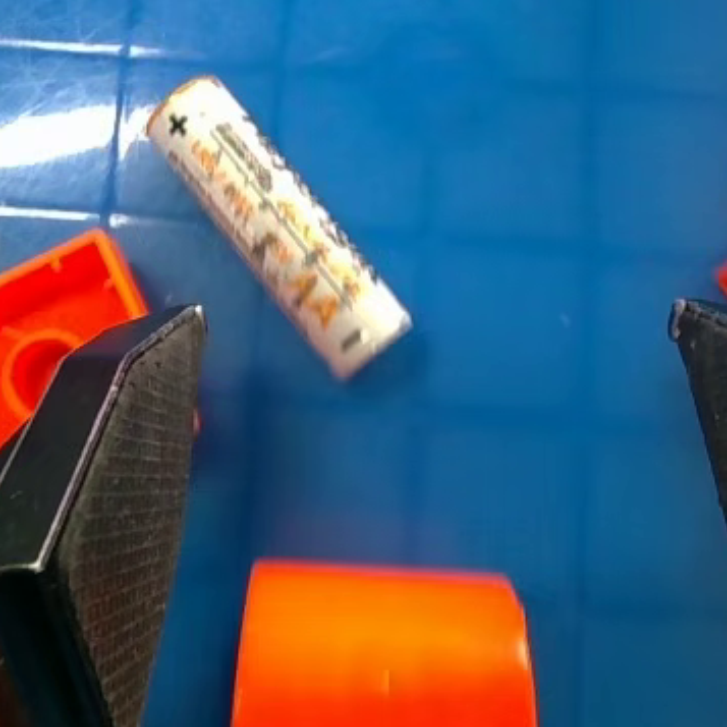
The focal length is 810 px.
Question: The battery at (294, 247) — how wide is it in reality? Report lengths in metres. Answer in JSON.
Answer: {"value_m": 0.013}

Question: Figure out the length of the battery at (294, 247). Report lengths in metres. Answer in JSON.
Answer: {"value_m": 0.046}

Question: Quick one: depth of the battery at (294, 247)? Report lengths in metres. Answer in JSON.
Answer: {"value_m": 0.110}

